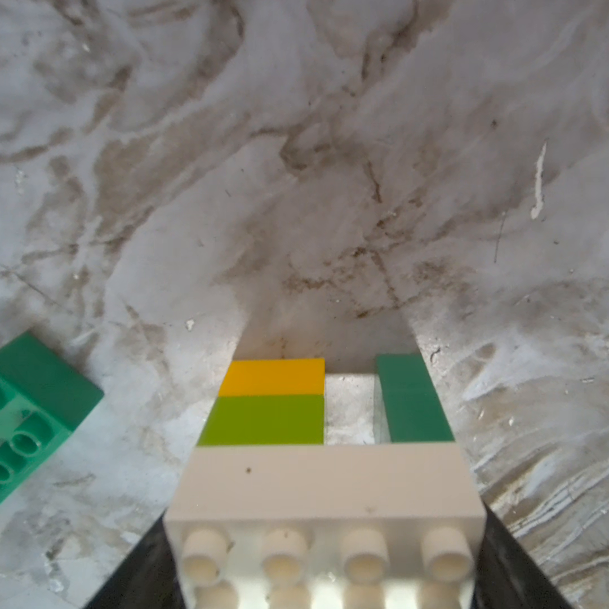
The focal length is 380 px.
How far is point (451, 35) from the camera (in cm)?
9.2
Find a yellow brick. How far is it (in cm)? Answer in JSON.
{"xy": [287, 376], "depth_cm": 11.6}
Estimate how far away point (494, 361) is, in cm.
12.6
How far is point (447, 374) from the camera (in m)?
0.13
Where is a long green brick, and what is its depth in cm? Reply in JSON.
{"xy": [24, 399], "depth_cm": 11.1}
